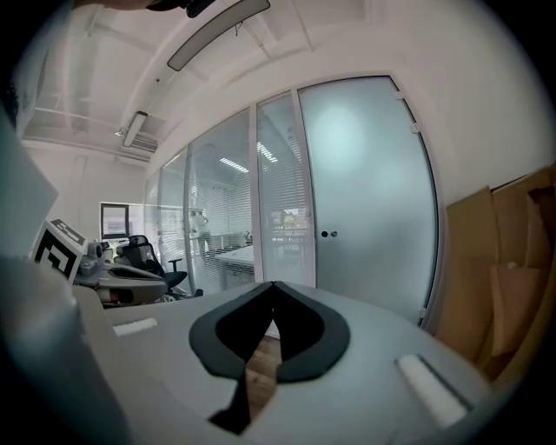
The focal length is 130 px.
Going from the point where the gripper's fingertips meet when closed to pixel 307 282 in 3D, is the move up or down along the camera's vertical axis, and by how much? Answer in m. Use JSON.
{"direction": "down", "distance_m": 0.398}

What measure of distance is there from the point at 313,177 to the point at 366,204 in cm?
39.0

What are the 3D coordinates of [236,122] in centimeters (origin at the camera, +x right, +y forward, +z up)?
(-40.9, 112.7, 96.8)

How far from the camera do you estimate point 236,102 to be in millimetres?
1133

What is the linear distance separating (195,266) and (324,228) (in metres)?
1.522

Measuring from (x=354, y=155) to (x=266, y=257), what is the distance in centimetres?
97.3

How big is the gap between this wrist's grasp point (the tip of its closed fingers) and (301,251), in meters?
0.815

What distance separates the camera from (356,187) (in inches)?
29.30

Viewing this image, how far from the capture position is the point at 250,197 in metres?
1.042

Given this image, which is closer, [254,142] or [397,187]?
[397,187]

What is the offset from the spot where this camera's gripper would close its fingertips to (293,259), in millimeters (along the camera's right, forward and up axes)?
(123, 800, -242)

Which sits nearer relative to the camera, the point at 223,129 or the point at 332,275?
the point at 332,275

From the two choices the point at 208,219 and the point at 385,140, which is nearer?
the point at 385,140

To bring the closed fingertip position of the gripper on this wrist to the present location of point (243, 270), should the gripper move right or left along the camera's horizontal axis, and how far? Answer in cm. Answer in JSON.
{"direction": "left", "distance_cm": 28.5}

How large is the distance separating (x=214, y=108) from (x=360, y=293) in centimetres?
242.5

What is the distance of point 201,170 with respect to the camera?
133.5 cm

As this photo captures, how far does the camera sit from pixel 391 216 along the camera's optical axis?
652 millimetres

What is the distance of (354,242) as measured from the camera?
0.749 meters

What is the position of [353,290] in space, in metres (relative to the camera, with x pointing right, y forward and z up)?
(0.507, 0.734, -0.483)

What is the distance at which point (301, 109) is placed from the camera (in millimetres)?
876

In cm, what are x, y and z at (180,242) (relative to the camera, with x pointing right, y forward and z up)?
(-131.8, 153.2, -33.8)

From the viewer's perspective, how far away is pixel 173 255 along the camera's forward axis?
1650mm

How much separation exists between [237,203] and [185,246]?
3.408 feet

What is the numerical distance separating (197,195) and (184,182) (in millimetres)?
394

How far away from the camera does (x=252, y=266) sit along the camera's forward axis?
1043 mm
